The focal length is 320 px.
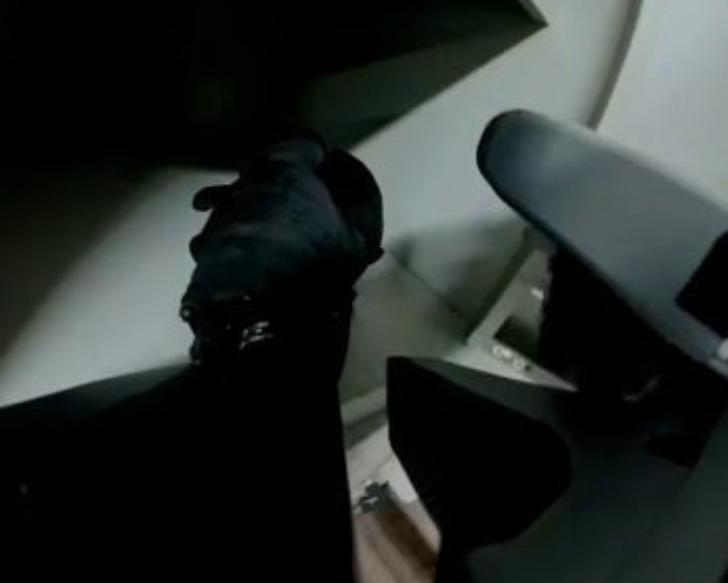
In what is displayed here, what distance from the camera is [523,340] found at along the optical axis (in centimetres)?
21.1

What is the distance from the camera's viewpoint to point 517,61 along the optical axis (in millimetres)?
160

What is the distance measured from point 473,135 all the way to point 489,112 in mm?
19

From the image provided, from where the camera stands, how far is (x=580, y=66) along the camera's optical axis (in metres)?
0.135

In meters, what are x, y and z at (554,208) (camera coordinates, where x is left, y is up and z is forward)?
(-0.048, 0.018, 0.073)

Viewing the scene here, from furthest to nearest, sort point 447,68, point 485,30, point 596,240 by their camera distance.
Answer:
1. point 447,68
2. point 485,30
3. point 596,240

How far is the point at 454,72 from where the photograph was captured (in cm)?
19.2

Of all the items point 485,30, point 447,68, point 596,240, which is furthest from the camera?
point 447,68

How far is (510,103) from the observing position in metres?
0.171

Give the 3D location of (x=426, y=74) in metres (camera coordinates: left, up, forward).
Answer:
(-0.055, 0.162, 0.207)

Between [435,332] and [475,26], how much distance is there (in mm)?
209

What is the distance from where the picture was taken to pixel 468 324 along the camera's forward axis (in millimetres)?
219

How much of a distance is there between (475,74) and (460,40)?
0.031 m

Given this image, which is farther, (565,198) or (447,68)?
(447,68)

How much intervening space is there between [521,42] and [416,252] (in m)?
0.163

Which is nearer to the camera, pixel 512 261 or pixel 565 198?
pixel 565 198

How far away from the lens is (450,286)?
0.230m

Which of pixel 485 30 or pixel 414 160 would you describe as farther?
pixel 414 160

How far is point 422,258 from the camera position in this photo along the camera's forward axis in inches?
9.53

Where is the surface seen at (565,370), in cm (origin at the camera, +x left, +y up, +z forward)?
(-7.5, -3.2, 11.5)

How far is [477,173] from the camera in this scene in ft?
0.652

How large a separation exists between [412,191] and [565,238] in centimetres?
17.8

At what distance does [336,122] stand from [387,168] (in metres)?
0.090
